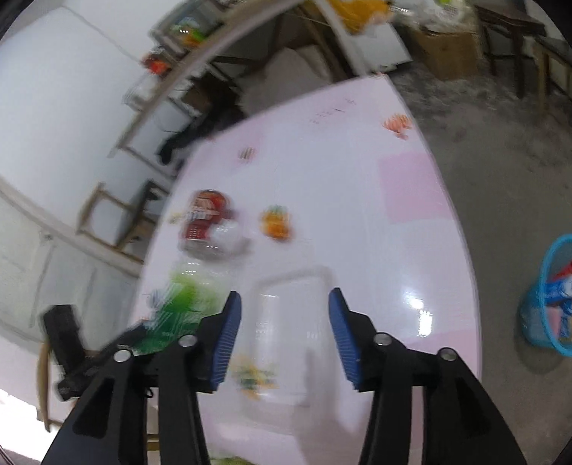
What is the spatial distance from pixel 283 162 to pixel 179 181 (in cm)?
41.0

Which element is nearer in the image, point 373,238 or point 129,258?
point 373,238

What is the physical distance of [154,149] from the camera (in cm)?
131.6

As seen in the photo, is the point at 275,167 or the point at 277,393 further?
the point at 275,167

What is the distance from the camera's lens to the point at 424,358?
0.066 metres

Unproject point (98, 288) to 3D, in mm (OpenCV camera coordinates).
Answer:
(-1380, 402, 1254)

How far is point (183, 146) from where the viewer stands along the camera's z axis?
1.063 metres

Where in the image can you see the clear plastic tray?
(289, 323)

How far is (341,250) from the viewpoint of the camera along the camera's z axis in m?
0.220

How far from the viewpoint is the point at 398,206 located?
20.6cm

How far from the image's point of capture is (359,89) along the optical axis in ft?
1.128

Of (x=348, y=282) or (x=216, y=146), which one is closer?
(x=348, y=282)

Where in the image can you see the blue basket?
(549, 300)

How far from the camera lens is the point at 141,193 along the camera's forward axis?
1.209 metres

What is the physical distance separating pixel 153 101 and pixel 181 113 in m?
0.813

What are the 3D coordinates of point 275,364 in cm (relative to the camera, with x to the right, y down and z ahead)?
(-1.0, 12.5, 19.6)

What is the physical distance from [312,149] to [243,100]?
0.879 m

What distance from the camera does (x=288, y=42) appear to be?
1145mm

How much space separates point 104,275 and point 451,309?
1.911 m
